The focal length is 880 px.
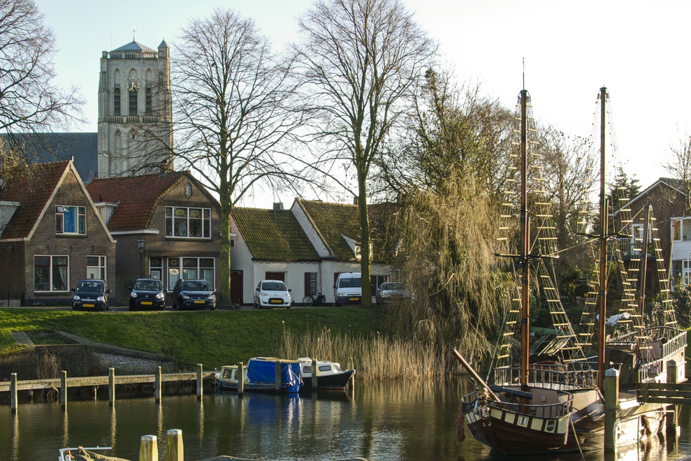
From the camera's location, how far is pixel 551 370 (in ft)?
84.0

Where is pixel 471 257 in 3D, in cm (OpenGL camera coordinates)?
(551, -120, -3915)

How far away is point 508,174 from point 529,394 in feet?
73.3

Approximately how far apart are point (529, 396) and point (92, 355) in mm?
18702

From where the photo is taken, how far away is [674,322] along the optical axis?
4334cm

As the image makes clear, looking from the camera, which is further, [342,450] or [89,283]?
[89,283]

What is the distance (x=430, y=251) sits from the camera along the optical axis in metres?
40.2

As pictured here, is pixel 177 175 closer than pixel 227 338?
No

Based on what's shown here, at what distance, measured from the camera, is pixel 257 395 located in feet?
114

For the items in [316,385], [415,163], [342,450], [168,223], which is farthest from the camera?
[168,223]

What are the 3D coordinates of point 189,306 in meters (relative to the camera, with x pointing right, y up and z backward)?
(-7.89, -3.87, -44.33)

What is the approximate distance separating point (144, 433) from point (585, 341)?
79.6 feet

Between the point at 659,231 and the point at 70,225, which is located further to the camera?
the point at 659,231

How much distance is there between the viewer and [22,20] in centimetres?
3959

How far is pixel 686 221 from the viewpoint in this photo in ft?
197

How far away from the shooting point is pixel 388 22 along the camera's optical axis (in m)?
47.2

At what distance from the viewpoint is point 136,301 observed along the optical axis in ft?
139

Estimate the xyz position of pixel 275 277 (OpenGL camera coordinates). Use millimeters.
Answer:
(-4576, -3087, -57610)

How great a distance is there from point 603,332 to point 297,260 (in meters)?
33.6

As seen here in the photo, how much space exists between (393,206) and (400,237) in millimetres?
3051

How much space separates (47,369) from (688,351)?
2960cm

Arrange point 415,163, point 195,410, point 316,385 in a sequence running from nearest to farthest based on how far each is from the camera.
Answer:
point 195,410 → point 316,385 → point 415,163

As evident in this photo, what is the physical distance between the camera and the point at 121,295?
51.4 meters
